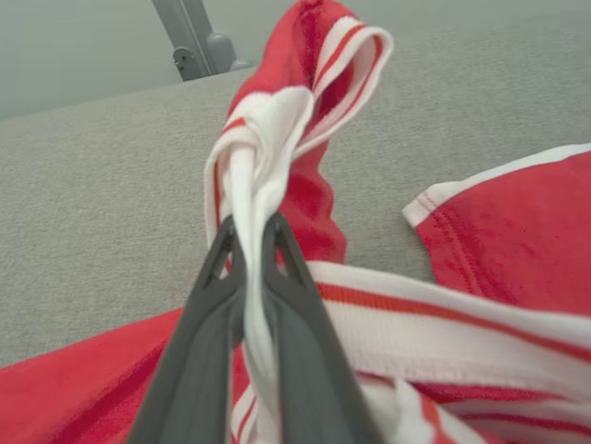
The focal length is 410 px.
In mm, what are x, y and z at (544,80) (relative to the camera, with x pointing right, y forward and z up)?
(169, 297, 97)

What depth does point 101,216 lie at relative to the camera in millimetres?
280

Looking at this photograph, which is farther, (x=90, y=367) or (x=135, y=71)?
(x=135, y=71)

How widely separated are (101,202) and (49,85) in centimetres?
48.5

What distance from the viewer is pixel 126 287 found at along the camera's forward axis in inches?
9.70

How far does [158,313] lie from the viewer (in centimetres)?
23.4

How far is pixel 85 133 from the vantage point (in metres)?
0.341

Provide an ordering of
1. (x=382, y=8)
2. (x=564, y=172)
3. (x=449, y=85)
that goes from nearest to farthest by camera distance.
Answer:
(x=564, y=172)
(x=449, y=85)
(x=382, y=8)

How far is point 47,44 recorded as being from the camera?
0.566 meters

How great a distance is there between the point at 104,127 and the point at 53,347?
0.633ft

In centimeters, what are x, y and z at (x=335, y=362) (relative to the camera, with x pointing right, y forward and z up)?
(0.6, 6.7, -2.2)

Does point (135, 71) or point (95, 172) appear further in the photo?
point (135, 71)

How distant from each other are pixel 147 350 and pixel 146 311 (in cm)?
3.0

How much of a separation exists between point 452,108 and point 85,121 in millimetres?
308

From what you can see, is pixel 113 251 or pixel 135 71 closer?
pixel 113 251

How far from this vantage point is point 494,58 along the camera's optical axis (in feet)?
1.036

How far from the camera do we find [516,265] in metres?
0.193

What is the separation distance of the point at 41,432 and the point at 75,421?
20 millimetres

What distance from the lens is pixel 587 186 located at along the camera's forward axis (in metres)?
0.198

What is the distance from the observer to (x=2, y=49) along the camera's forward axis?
1.855 feet

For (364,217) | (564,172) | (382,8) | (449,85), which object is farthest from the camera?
(382,8)

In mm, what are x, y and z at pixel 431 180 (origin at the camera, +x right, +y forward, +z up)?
(81, 261, 25)

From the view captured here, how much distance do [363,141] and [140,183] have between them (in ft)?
0.534
